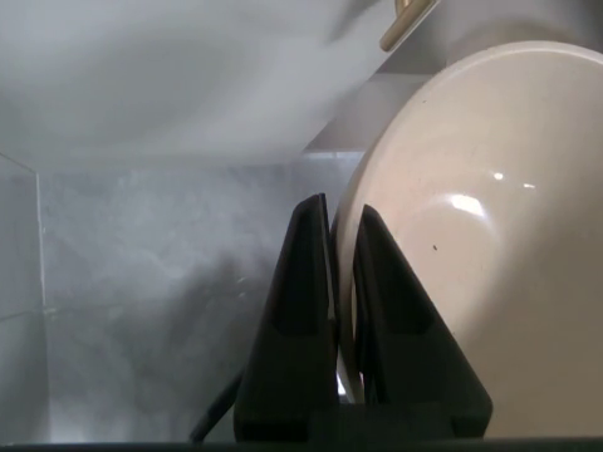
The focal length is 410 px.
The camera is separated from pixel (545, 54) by 0.122 m.
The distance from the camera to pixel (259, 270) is 0.802 m.
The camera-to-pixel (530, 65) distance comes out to 0.126 m.
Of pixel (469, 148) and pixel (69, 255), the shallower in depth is pixel (469, 148).
